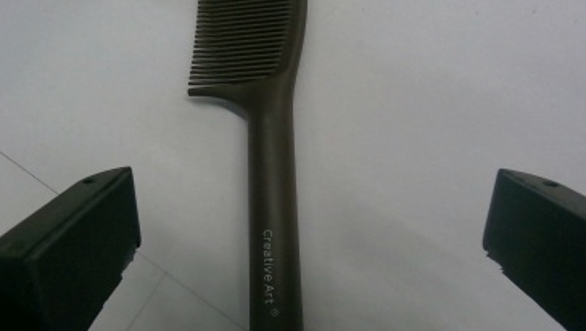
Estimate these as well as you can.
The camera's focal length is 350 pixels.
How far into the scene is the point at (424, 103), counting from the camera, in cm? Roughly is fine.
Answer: Depth: 16 centimetres.
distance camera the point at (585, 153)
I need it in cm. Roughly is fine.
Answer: Its depth is about 15 centimetres.
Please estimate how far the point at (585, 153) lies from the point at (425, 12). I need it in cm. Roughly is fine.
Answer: Close to 9 centimetres.
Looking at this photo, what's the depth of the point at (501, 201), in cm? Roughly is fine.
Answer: 9 centimetres from the camera.
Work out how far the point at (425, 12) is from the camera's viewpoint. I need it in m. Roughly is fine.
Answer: It's 0.16 metres away.
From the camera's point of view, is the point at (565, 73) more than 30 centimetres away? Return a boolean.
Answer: False
